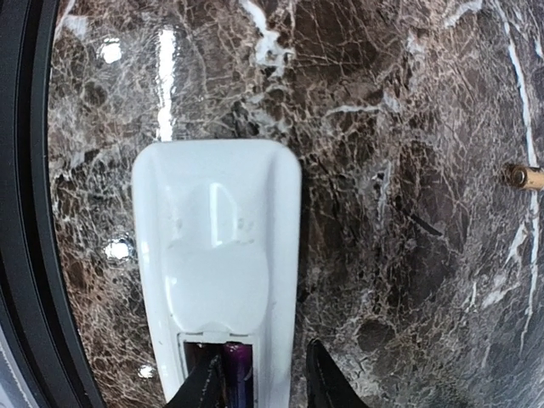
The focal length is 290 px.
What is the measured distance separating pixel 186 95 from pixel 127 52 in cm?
2.9

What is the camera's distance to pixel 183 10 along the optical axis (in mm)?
82

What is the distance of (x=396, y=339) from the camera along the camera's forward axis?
0.107 m

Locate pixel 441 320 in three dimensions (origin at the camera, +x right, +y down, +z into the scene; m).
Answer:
(0.079, 0.052, 0.106)

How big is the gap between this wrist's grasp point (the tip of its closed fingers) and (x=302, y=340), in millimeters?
18

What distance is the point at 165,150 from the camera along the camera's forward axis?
0.072 meters

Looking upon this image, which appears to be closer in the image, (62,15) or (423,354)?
(62,15)

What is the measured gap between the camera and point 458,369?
113mm

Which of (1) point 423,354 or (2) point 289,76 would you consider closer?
(2) point 289,76

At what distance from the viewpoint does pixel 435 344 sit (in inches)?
4.26

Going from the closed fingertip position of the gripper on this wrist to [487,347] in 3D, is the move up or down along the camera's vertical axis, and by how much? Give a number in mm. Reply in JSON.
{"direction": "down", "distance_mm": 24}

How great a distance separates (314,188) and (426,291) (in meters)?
0.065

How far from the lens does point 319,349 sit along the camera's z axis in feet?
0.270

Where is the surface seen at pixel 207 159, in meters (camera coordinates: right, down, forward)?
(-0.014, -0.011, 0.072)

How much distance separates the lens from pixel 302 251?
0.098 metres

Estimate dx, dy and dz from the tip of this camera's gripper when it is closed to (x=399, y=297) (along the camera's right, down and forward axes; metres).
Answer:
(0.053, -0.015, 0.009)

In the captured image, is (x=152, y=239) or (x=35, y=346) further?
(x=35, y=346)

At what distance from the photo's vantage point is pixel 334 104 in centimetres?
8.9

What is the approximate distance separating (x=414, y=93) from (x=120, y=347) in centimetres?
15.4

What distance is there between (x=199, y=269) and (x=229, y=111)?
0.162ft

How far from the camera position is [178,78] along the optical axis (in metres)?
0.087

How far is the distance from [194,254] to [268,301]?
0.081 ft

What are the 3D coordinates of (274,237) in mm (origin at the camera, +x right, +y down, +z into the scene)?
(3, 9, 78)

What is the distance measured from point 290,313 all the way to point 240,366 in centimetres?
2.3

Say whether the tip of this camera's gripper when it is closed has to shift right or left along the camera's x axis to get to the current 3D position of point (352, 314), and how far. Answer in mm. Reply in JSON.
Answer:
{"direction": "right", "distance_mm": 33}
